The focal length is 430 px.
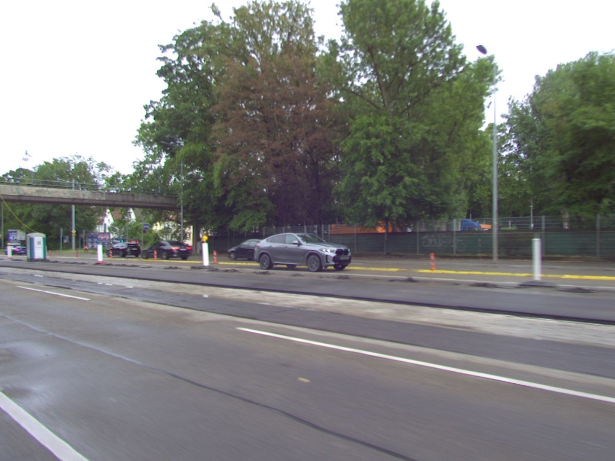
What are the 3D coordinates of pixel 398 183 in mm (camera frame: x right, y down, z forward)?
(5895, -2940, 27865)

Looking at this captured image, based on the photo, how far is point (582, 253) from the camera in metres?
22.4

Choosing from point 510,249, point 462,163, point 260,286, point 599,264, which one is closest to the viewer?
point 260,286

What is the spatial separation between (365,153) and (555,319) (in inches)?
830

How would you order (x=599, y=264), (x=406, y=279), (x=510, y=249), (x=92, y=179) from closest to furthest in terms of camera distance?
(x=406, y=279) < (x=599, y=264) < (x=510, y=249) < (x=92, y=179)

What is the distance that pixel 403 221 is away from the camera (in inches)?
1199

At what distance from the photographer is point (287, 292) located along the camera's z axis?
1234 cm

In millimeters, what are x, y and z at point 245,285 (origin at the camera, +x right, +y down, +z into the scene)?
(-2174, 1845, 14861)

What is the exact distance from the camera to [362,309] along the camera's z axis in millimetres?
9584

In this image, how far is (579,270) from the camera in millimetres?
18728

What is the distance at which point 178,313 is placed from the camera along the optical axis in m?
9.97

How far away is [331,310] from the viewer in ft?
31.3

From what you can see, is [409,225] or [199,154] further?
[199,154]

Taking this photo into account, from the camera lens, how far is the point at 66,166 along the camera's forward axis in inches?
2785

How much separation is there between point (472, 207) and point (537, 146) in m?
14.4

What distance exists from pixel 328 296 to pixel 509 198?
252 feet

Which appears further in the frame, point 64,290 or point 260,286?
point 64,290

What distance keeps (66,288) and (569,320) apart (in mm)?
16961

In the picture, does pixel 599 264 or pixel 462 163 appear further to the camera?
pixel 462 163

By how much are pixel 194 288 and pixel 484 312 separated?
9787 millimetres

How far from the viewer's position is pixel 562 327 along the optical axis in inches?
283

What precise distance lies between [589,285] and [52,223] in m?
81.5

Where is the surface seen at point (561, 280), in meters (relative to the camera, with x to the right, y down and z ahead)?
(8.16, 1.56, 13.78)
